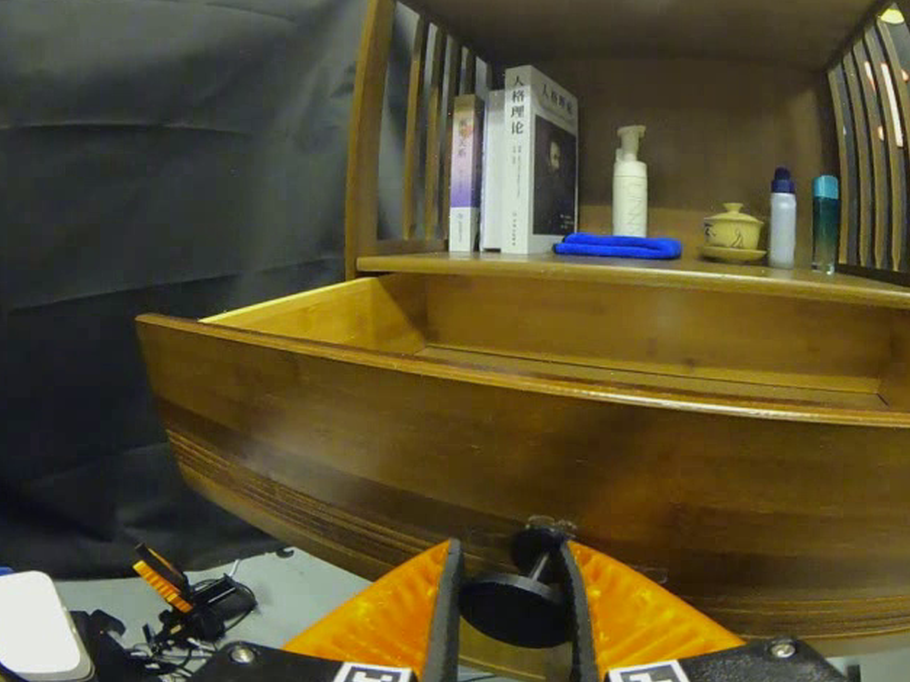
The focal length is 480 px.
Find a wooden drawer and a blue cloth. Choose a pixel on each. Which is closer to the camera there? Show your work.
Wooden drawer: pixel (788, 446), depth ≈ 10.9 cm
Blue cloth: pixel (582, 243), depth ≈ 54.7 cm
Depths: 10.9 < 54.7
Closer to the camera: wooden drawer
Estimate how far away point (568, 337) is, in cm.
46.7
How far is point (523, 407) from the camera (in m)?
0.135
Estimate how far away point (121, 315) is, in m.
0.663
